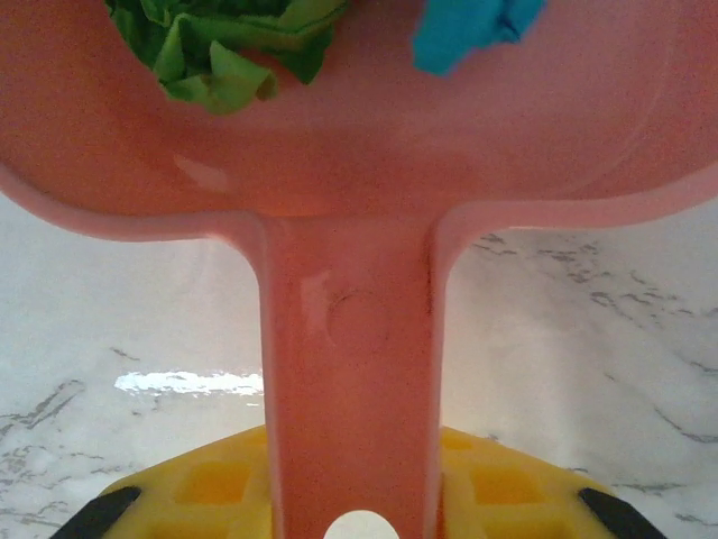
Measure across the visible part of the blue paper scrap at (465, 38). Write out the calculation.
True span: about 2.2 cm
Opposite edges: (413, 38), (521, 38)
Span in the image = 521 - 413 = 108 px
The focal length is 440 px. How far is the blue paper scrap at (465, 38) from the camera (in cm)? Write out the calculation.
Depth = focal length * true span / span in the image = 440 * 2.2 / 108 = 9.0 cm
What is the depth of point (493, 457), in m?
0.071
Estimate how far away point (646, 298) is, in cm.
10.0
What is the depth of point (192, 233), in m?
0.061
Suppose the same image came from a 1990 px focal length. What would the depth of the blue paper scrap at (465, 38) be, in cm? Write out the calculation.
Depth = focal length * true span / span in the image = 1990 * 2.2 / 108 = 40.5 cm
